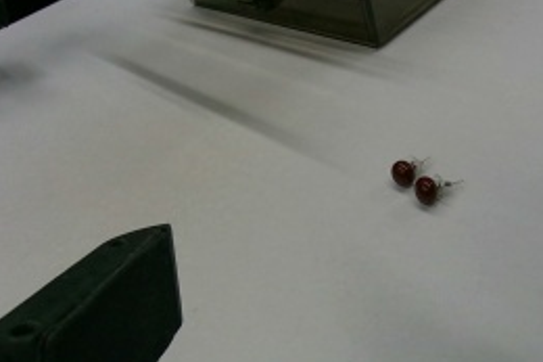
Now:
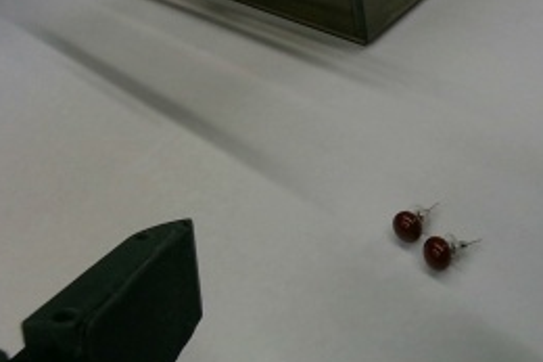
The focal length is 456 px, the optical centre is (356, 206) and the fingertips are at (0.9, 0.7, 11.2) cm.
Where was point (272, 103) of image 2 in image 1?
[299, 95]
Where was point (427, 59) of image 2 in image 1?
[428, 55]
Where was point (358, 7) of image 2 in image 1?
[369, 15]
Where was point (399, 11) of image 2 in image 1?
[406, 20]
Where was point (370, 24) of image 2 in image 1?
[380, 29]
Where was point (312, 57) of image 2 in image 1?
[333, 60]
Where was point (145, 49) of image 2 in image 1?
[197, 64]
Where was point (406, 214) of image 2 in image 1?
[402, 163]
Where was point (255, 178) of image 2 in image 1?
[283, 150]
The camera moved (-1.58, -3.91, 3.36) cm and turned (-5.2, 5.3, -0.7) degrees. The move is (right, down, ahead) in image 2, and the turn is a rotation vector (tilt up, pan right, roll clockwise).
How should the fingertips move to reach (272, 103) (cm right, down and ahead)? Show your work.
Match in image 1: (299, 95)
Lens distortion: small
With the camera's turn undone = (299, 95) rotated by (5.2, -5.3, 0.7) degrees = (255, 47)
Disparity in y = 47 - 103 = -56 px
Pixels from centre = 47 - 206 = -159 px
Depth = (focal length * move down - pixels from centre * move ahead) / disparity = (456 * (-3.91) - (-159) * 3.36) / (-56) = (-1782.96 - (-534.24)) / (-56) = -1248.72 / (-56) = 22.3 cm
Right of the camera = (x - centre x) * depth / focal length = (272 - 356) * 22.3 / 456 = -4.1 cm
Down from the camera = (y - centre y) * depth / focal length = (103 - 206) * 22.3 / 456 = -5.0 cm
From the fingertips = (right, down, depth) - fingertips = (-4.1, -5.0, 22.3) - (0.9, 0.7, 11.2) = (-5.0, -5.7, 11.1) cm
Would closing now pinch that exact spot? no
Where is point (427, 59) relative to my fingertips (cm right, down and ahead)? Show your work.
Match in image 1: (428, 55)
Lens distortion: small
With the camera's turn undone = (428, 55) rotated by (5.2, -5.3, 0.7) degrees = (389, 10)
Disparity in y = 10 - 59 = -49 px
Pixels from centre = 10 - 206 = -196 px
Depth = (focal length * move down - pixels from centre * move ahead) / disparity = (456 * (-3.91) - (-196) * 3.36) / (-49) = (-1782.96 - (-658.56)) / (-49) = -1124.4 / (-49) = 22.9 cm
Right of the camera = (x - centre x) * depth / focal length = (427 - 356) * 22.9 / 456 = 3.6 cm
Down from the camera = (y - centre y) * depth / focal length = (59 - 206) * 22.9 / 456 = -7.4 cm
From the fingertips = (right, down, depth) - fingertips = (3.6, -7.4, 22.9) - (0.9, 0.7, 11.2) = (2.7, -8.1, 11.7) cm
Would closing now pinch that exact spot? no
